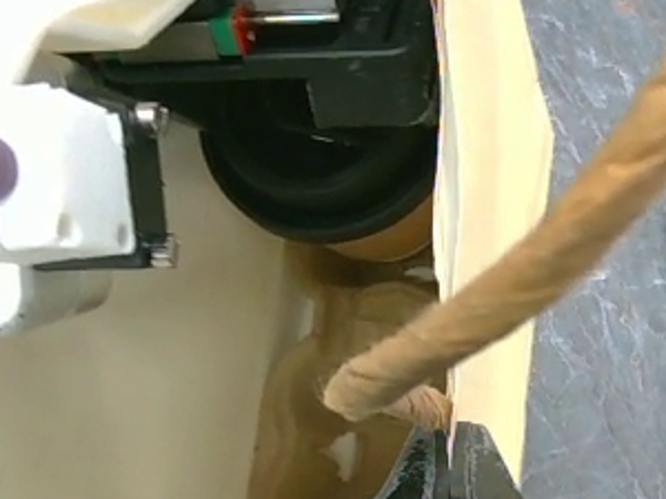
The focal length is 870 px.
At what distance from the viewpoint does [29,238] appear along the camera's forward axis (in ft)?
0.341

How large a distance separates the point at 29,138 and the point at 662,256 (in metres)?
0.457

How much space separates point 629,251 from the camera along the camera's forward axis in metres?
0.496

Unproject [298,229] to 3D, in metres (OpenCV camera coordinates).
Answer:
(-0.010, -0.006, 0.285)

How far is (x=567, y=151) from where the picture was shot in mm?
509

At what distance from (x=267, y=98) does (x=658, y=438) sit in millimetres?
306

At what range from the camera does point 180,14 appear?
0.160 metres

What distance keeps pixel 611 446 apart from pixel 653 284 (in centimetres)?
10.3

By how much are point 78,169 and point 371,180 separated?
16.8 cm

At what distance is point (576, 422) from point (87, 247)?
1.270 ft

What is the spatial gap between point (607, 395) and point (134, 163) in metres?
0.393

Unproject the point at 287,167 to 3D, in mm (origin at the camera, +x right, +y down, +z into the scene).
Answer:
(-13, -25, 280)

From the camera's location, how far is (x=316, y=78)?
0.530ft

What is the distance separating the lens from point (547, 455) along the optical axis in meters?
0.441

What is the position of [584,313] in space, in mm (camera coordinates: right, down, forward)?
(142, 36, 474)

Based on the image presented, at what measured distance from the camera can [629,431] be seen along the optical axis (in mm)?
456

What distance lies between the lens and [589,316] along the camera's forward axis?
1.557ft

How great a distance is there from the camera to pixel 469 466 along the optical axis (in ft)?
0.386
